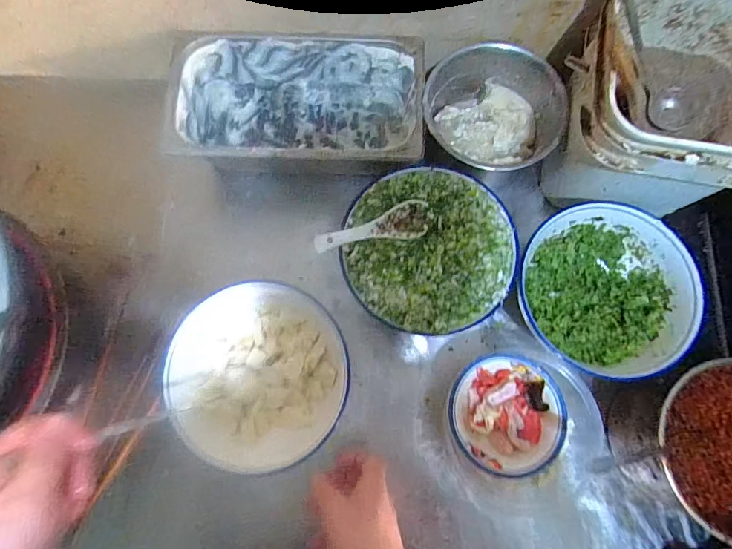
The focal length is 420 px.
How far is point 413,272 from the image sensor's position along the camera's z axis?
17.69 inches

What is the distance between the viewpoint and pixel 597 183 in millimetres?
509

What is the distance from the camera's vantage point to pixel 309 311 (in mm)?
495

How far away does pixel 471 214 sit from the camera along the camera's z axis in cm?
47.2

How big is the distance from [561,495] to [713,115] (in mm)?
494

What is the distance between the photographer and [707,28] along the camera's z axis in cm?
48.4

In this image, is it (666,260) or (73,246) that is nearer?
(666,260)

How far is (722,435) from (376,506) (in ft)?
1.26

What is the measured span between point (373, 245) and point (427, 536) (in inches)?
13.62

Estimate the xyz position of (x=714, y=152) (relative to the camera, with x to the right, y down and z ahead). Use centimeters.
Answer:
(31.6, -11.1, 38.1)

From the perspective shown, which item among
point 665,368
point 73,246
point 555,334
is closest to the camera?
point 665,368

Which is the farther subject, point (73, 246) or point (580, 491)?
point (73, 246)

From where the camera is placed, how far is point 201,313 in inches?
18.56

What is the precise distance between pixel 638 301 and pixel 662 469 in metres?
0.19

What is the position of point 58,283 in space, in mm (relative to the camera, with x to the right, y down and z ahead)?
(-337, 10, 460)

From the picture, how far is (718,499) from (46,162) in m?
0.95

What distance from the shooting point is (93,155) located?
631mm

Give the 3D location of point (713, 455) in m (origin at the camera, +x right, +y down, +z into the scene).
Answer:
(0.368, 0.191, 0.445)

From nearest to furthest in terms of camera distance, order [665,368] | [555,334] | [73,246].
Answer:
[665,368] < [555,334] < [73,246]

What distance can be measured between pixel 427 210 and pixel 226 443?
0.34m

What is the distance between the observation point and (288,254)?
1.901 feet

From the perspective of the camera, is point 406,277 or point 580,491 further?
point 580,491

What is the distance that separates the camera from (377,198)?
0.49 metres
